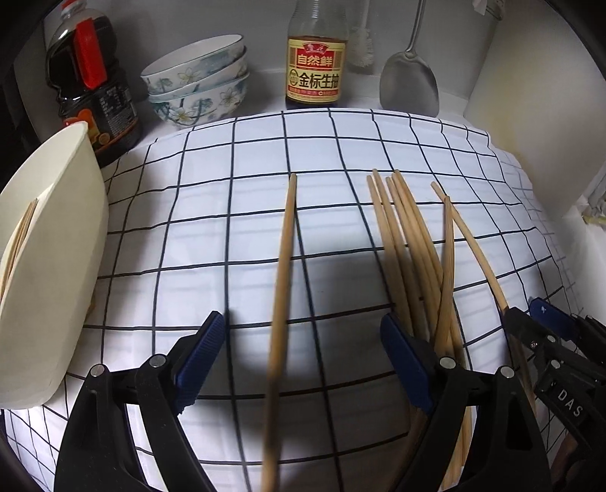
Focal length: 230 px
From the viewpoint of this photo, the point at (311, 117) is 19.9 cm away.
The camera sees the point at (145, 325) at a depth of 11.3 cm.
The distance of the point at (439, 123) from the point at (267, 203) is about 22.9 cm.
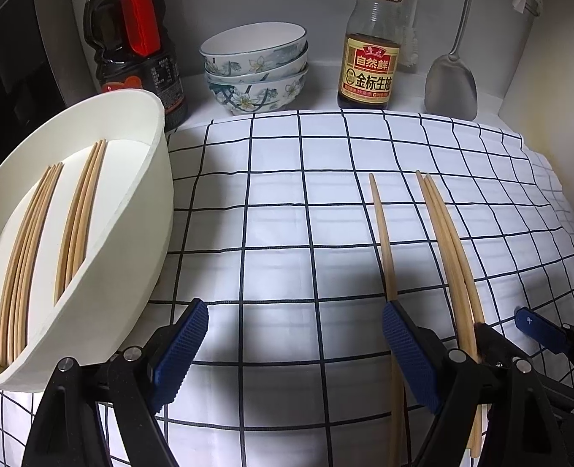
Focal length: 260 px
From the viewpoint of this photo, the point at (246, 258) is 17.5 cm away.
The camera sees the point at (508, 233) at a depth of 18.5 cm.
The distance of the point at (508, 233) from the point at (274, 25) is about 34.4 cm.
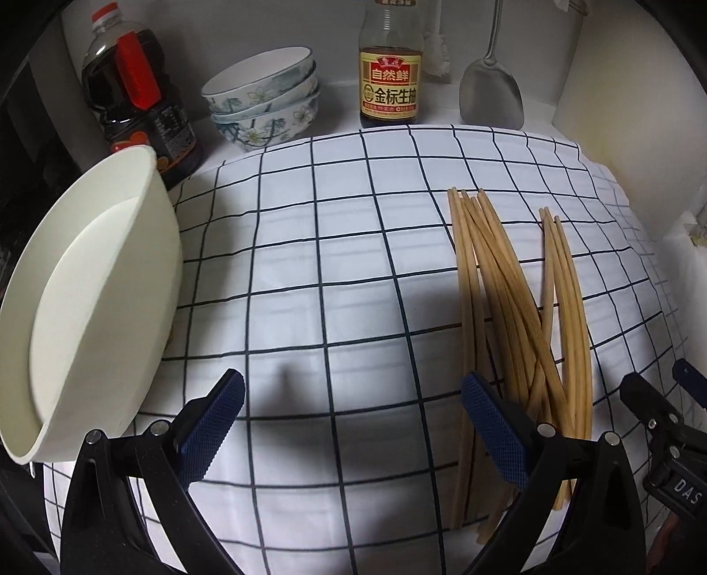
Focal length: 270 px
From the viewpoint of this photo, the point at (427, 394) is 13.6 cm away.
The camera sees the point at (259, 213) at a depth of 20.3 cm.
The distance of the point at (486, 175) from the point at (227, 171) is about 24.5 cm.
